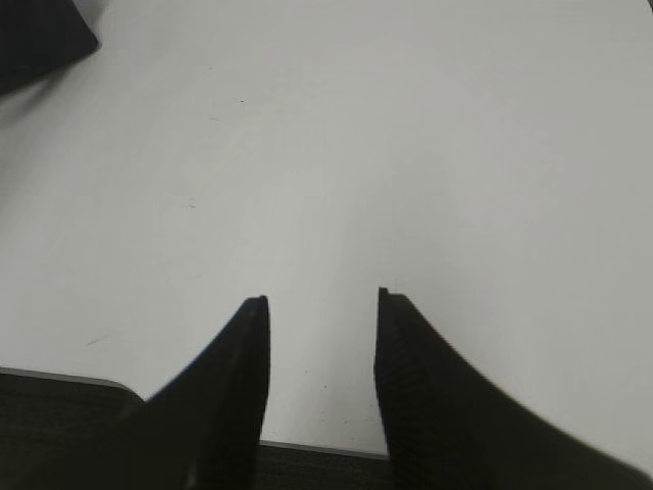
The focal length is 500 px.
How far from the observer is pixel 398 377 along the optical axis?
9.7cm

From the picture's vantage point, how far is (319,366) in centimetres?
34.0

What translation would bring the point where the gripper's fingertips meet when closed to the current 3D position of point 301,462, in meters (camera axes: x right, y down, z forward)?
(-0.015, 0.119, 0.186)

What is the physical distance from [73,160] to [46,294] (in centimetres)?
12.8

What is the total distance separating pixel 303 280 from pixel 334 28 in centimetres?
30.5

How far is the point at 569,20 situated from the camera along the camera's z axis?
21.51 inches

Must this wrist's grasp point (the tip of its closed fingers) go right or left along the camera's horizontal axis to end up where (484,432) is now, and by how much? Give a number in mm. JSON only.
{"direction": "right", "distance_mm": 22}

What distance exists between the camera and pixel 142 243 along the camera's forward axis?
39.3 centimetres

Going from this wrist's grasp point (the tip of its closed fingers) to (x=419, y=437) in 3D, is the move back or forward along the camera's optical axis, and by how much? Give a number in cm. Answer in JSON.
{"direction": "back", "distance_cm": 3.9}

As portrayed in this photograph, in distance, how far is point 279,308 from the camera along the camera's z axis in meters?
0.363

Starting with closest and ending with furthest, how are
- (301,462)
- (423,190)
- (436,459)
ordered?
(436,459), (301,462), (423,190)

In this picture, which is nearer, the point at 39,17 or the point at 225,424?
the point at 225,424

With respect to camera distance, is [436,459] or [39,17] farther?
[39,17]

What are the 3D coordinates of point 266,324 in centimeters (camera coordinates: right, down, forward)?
(-1.4, 2.2, 11.3)

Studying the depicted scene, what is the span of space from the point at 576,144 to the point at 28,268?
0.464 metres

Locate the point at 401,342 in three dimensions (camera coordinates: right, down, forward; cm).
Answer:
(1.4, 2.2, 9.4)

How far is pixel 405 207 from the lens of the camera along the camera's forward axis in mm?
411

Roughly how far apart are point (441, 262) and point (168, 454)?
1.109 feet

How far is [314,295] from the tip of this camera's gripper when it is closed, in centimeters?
24.9

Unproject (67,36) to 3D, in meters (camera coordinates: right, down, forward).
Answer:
(-0.251, -0.182, 0.486)

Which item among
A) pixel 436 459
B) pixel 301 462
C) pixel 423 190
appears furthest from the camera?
pixel 423 190

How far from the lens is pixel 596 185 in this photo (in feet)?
1.387

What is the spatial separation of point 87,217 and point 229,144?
0.132 meters

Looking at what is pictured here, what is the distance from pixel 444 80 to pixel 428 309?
24.7cm

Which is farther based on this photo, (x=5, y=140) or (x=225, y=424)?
(x=5, y=140)

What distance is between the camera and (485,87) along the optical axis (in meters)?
0.489

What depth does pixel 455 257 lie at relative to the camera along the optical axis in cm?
38.5
